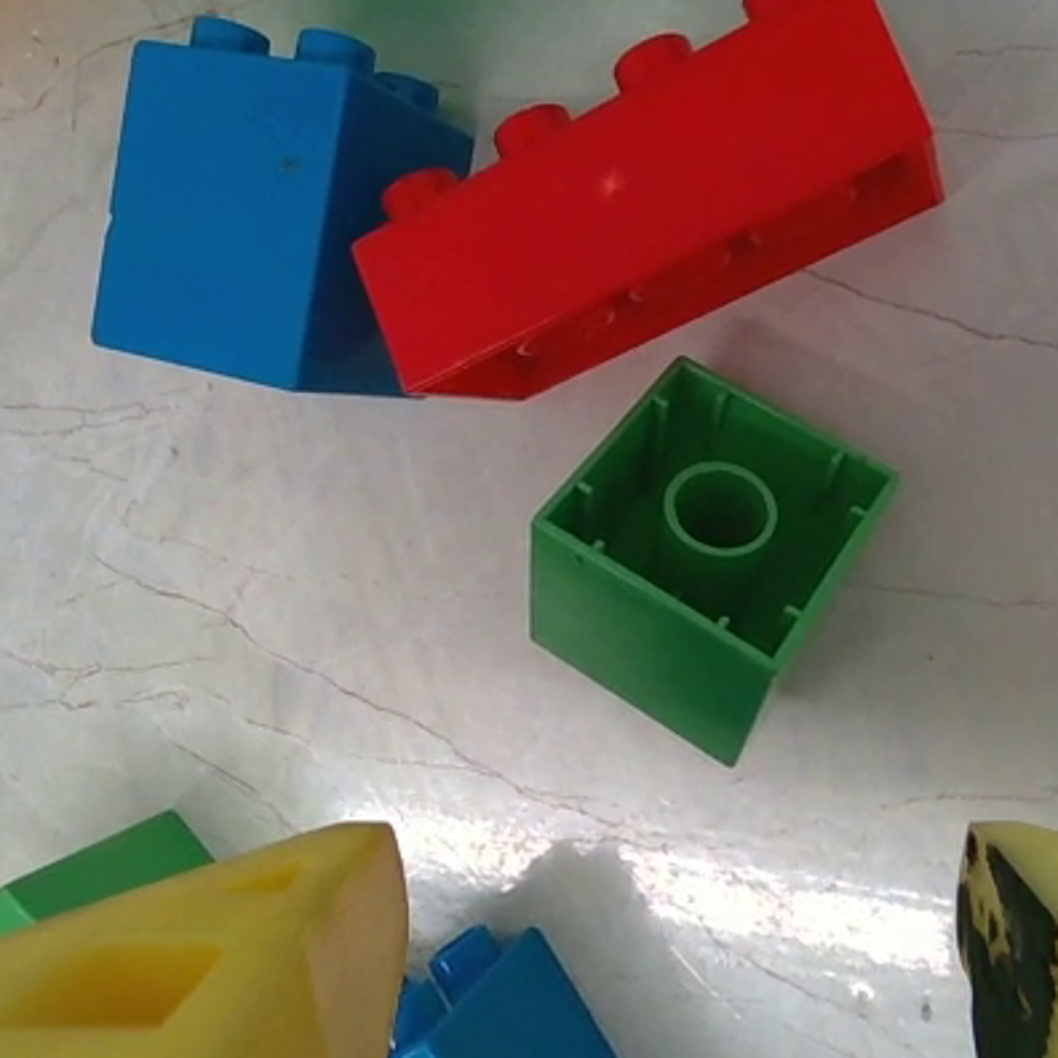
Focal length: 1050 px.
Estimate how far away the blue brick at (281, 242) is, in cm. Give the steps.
Real span ≈ 4.3 cm
Endpoints: (260, 384), (313, 30)
Apparent span = sqrt((313 - 260)^2 + (384 - 30)^2) = 358 px
Depth = focal length * real span / apparent span = 1050 * 4.3 / 358 = 12.6 cm
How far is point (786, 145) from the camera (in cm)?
10.5
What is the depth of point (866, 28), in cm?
10.3
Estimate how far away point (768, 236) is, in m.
0.116
